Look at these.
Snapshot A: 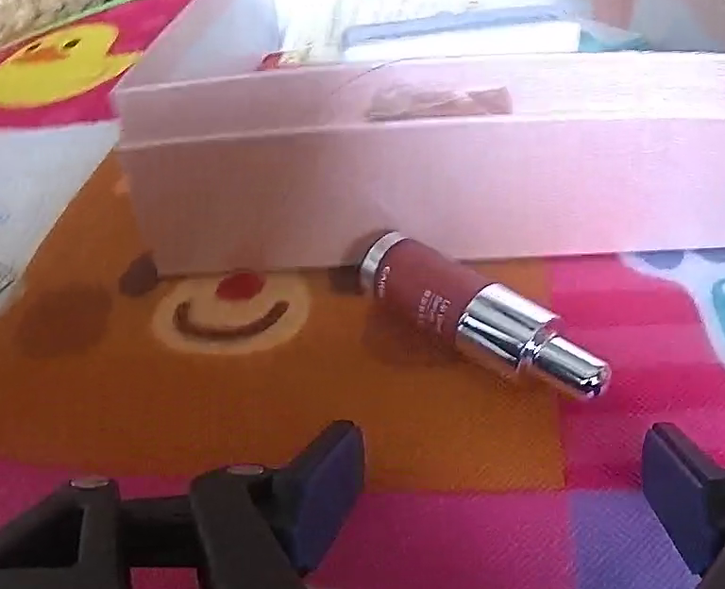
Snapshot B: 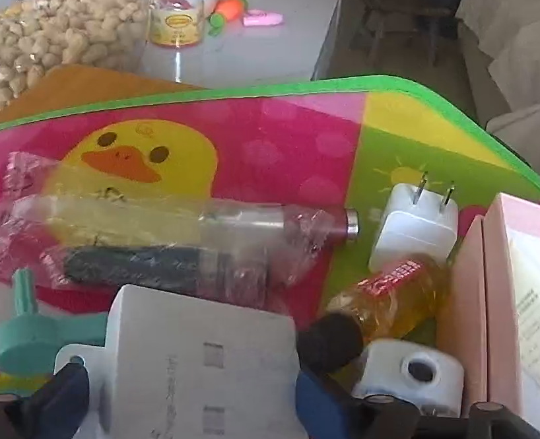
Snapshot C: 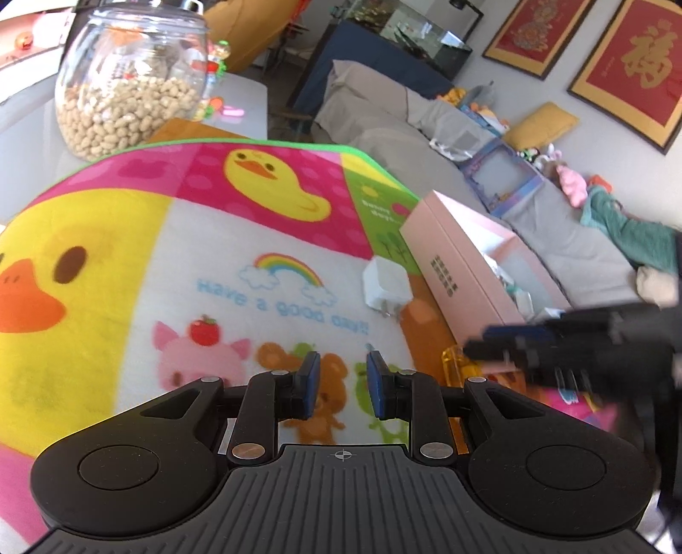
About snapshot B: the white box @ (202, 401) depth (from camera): 5.0 inches.
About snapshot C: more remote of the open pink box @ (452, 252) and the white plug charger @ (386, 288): The open pink box.
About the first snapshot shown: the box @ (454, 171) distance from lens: 7.9 inches.
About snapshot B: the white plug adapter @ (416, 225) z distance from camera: 8.4 inches.
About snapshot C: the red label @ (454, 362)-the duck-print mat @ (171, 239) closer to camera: The duck-print mat.
